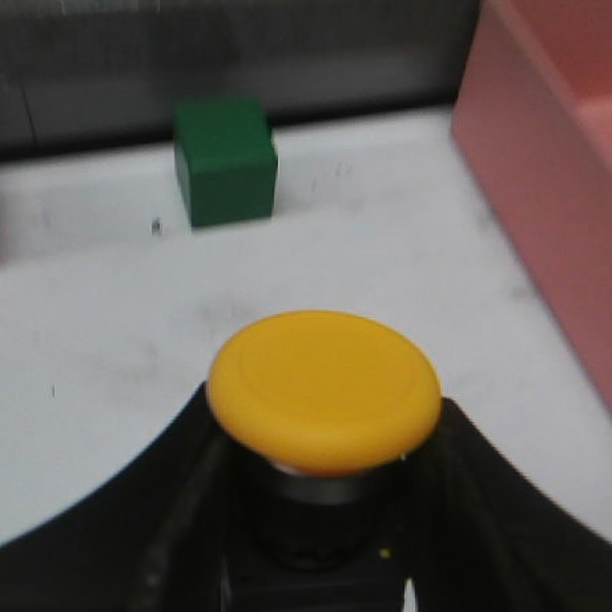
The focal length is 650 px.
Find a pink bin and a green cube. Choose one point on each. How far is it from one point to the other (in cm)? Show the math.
Pink bin: at (606, 116), depth ≈ 49.4 cm
Green cube: at (224, 147), depth ≈ 35.3 cm
Offset in the image plane ≈ 26.9 cm
Depth offset = 49.4 − 35.3 = 14.1 cm
Straight-line distance = √(offset in the image plane² + depth offset²) = √(26.9² + 14.1²) = 30.4 cm
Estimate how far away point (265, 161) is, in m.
0.356
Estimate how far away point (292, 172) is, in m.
0.420
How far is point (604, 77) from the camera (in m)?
0.475
